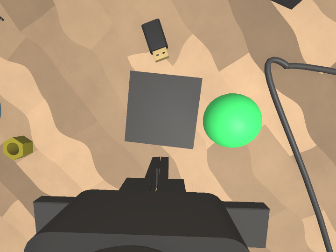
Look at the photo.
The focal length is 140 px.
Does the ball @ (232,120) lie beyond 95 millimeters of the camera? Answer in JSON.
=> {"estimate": true}
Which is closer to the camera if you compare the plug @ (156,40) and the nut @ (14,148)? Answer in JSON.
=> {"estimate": "plug"}
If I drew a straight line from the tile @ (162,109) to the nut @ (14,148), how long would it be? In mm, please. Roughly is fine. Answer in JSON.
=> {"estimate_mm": 203}
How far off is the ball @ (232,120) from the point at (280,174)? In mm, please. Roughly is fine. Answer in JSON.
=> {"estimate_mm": 125}
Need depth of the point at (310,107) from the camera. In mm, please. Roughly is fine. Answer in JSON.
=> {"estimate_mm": 176}
